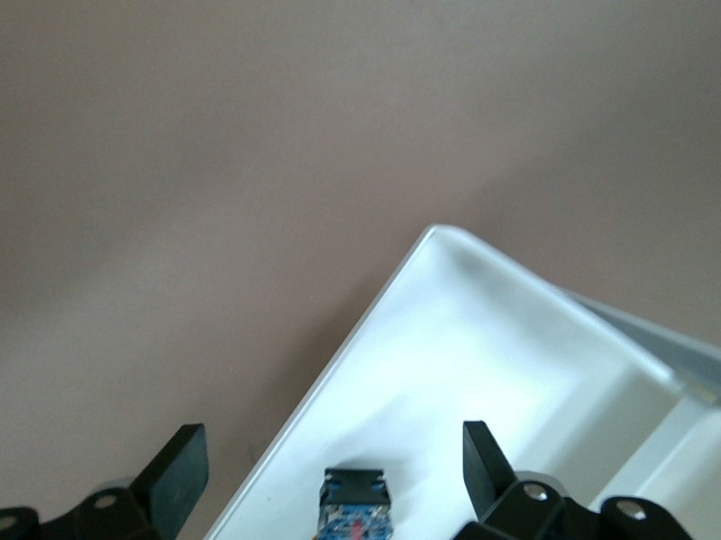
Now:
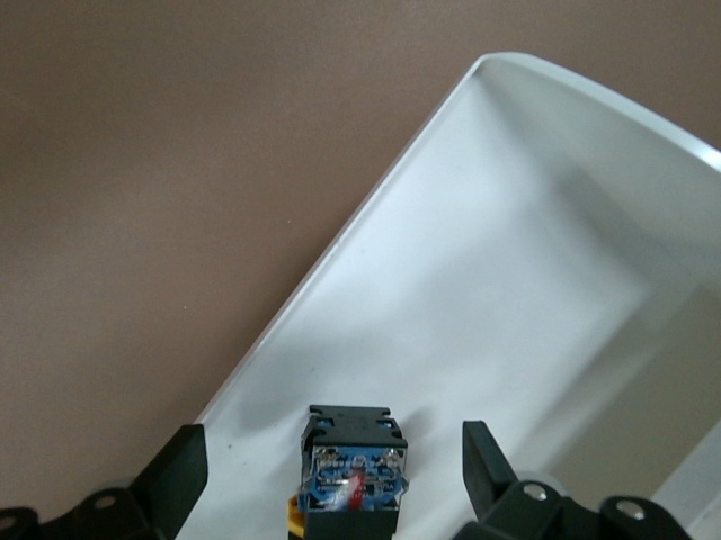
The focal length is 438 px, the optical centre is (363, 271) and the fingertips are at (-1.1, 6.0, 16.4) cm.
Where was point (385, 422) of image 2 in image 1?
[378, 483]
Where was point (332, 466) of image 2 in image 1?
[338, 518]
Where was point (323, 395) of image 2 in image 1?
[335, 461]
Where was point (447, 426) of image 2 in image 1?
[427, 482]
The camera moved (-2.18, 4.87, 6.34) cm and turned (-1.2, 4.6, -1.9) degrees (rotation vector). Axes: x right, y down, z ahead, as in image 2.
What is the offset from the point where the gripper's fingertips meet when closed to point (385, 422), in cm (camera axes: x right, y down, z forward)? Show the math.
Match in image 1: (378, 483)
Lens distortion: small
Without the rotation = (378, 483) rotated by (1.2, -4.6, 1.9) degrees = (336, 472)
Disparity in y = 472 − 422 = 50 px
Pixels from centre = 472 − 271 = 201 px
Depth = (focal length × move down − pixels from centre × move ahead) ÷ disparity = (438 × 4.87 − 201 × 6.34) ÷ 50 = (2133.06 − 1274.34) ÷ 50 = 858.72 ÷ 50 = 17.2 cm
Right of the camera = (x − centre x) × depth ÷ focal length = (385 − 363) × 17.2 ÷ 438 = 0.9 cm
Down from the camera = (y − centre y) × depth ÷ focal length = (422 − 271) × 17.2 ÷ 438 = 5.9 cm
Offset = (right, down, depth) − fingertips = (0.9, 5.9, 17.2) − (-1.1, 6.0, 16.4) = (2.0, -0.1, 0.8) cm
Between the fingers? maybe
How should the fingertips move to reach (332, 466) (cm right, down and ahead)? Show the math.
Match in image 1: (338, 518)
Lens distortion: small
Without the rotation = (338, 518) rotated by (1.2, -4.6, 1.9) degrees = (295, 507)
Disparity in y = 507 − 466 = 41 px
Pixels from centre = 507 − 271 = 236 px
Depth = (focal length × move down − pixels from centre × move ahead) ÷ disparity = (438 × 4.87 − 236 × 6.34) ÷ 41 = (2133.06 − 1496.24) ÷ 41 = 636.82 ÷ 41 = 15.5 cm
Right of the camera = (x − centre x) × depth ÷ focal length = (332 − 363) × 15.5 ÷ 438 = -1.1 cm
Down from the camera = (y − centre y) × depth ÷ focal length = (466 − 271) × 15.5 ÷ 438 = 6.9 cm
Offset = (right, down, depth) − fingertips = (-1.1, 6.9, 15.5) − (-1.1, 6.0, 16.4) = (0.0, 0.9, -0.9) cm
Between the fingers? yes
